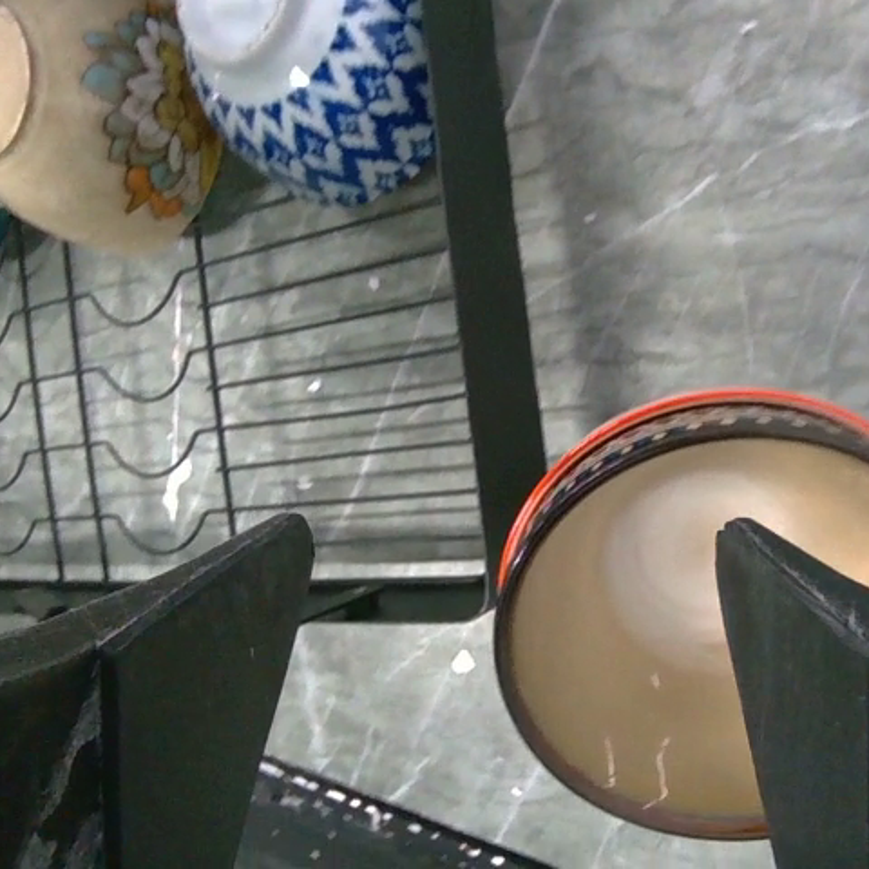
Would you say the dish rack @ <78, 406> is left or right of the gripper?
left

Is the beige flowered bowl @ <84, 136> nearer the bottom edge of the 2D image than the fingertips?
no

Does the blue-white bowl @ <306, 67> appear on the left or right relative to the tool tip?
left

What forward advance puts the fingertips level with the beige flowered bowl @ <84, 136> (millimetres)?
188 millimetres

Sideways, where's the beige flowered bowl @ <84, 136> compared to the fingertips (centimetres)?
left 16.6 centimetres

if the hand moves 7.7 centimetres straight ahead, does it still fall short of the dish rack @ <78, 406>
yes

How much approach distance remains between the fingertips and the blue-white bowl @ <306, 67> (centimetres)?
16.5 centimetres

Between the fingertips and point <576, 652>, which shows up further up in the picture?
the fingertips

